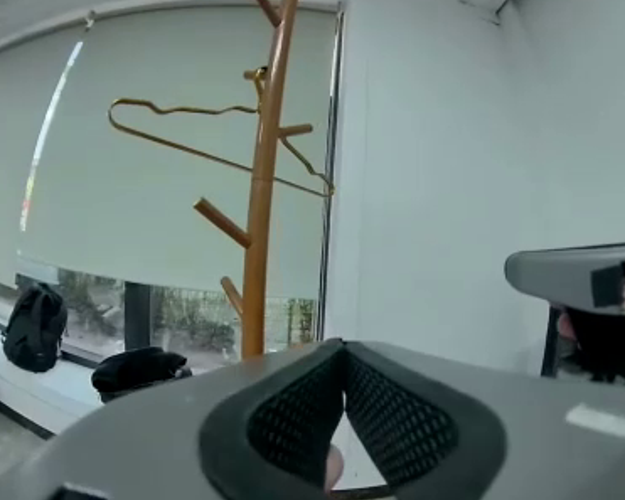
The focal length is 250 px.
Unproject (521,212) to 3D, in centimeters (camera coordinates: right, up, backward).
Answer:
(101.2, 15.3, -99.8)

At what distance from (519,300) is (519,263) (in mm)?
1244

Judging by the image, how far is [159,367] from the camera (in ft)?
3.14

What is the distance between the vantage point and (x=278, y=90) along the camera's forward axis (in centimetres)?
35.9

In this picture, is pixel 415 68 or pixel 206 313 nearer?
pixel 415 68

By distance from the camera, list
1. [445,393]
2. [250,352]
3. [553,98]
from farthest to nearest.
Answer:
[553,98] > [250,352] > [445,393]

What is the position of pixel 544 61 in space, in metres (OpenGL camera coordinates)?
(1.258, 0.984, -0.816)

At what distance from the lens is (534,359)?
100.0cm

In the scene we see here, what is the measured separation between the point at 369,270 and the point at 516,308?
0.77 meters

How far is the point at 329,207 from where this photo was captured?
44.95 inches

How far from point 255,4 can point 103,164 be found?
4.248 ft

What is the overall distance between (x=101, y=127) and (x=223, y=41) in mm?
836

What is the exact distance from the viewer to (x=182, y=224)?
1.10 meters

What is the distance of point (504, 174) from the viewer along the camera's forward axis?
0.99 metres

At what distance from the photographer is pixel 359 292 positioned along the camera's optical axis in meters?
0.95

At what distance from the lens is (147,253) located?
3.575 feet

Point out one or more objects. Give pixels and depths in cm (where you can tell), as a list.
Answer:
- stand (270, 175): 36.1 cm
- hanger (184, 110)

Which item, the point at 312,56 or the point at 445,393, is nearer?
the point at 445,393
